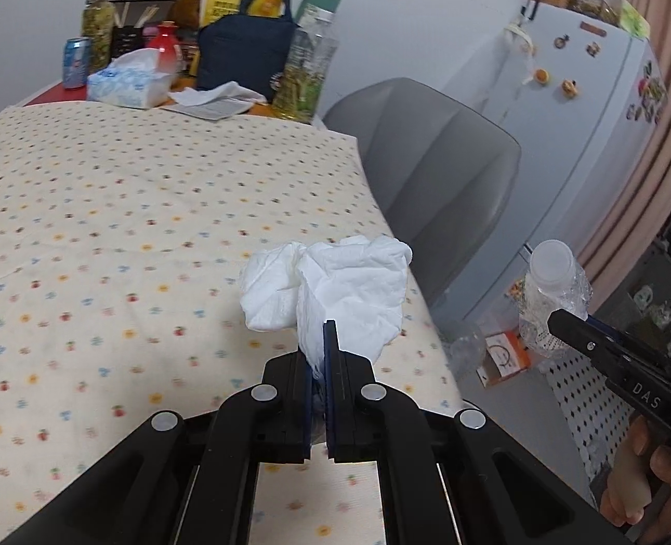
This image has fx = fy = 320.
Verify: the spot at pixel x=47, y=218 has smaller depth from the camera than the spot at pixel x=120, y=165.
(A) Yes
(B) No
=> (A) Yes
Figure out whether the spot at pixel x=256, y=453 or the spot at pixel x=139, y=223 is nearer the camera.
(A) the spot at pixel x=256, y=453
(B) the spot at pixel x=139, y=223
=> (A) the spot at pixel x=256, y=453
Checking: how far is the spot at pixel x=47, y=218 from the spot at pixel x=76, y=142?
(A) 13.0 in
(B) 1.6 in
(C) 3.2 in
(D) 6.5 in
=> (D) 6.5 in
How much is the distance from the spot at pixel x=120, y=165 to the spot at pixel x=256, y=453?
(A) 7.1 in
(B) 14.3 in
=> (B) 14.3 in
